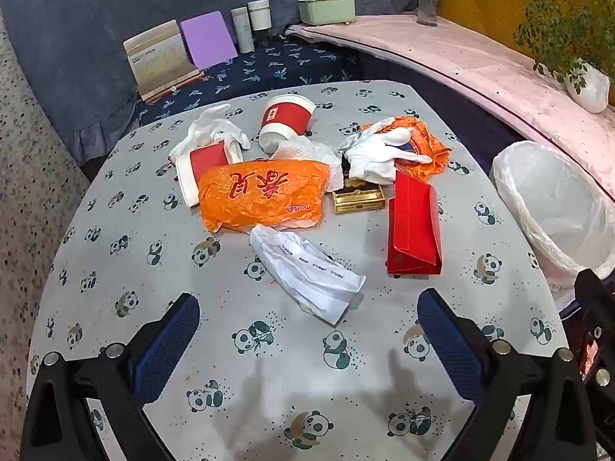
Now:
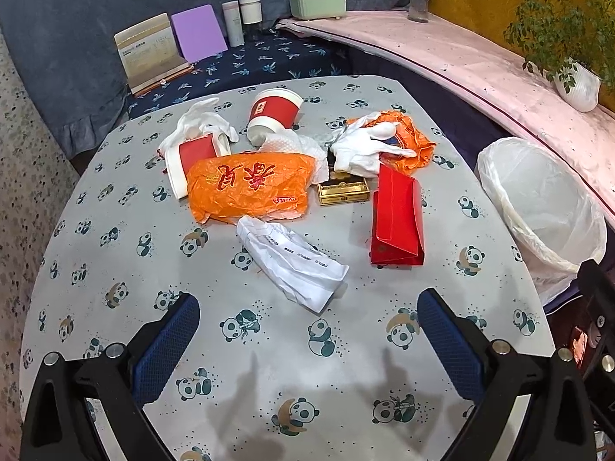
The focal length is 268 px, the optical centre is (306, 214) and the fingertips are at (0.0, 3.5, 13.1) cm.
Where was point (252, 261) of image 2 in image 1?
[265, 271]
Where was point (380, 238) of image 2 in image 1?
[397, 247]
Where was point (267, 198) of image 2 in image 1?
[280, 207]
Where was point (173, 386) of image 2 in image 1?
[182, 397]
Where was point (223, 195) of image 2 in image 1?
[235, 203]
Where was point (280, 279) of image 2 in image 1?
[295, 290]
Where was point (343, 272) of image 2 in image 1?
[359, 283]
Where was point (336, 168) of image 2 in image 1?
[351, 175]
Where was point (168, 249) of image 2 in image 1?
[179, 258]
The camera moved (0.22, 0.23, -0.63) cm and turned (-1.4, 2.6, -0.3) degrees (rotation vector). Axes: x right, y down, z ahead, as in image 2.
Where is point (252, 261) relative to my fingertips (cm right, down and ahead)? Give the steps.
In image 1: (265, 271)
Lens distortion: small
Without the rotation = (265, 271) rotated by (1.4, -2.6, 0.3) degrees = (252, 264)
Parallax in y = 264 - 261 = 3 px, too small to triangulate
Depth ~ 25.8 cm
Right of the camera = (x - centre x) * depth / focal length = (252 - 306) * 25.8 / 268 = -5.2 cm
Down from the camera = (y - centre y) * depth / focal length = (261 - 214) * 25.8 / 268 = 4.5 cm
Offset = (right, down, depth) - fingertips = (-5.2, 4.5, 25.8) - (0.0, 3.5, 13.1) = (-5.2, 1.0, 12.7) cm
Between the fingers? no
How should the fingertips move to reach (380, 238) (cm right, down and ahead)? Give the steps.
In image 1: (397, 247)
Lens distortion: small
Without the rotation = (397, 247) rotated by (1.4, -2.6, 0.3) degrees = (383, 240)
Parallax in x = 383 - 380 = 3 px, too small to triangulate
Depth ~ 21.1 cm
Right of the camera ~ 6.0 cm
Down from the camera ~ 2.0 cm
Offset = (right, down, depth) - fingertips = (6.0, 2.0, 21.1) - (0.0, 3.5, 13.1) = (6.0, -1.5, 8.0) cm
Between the fingers? no
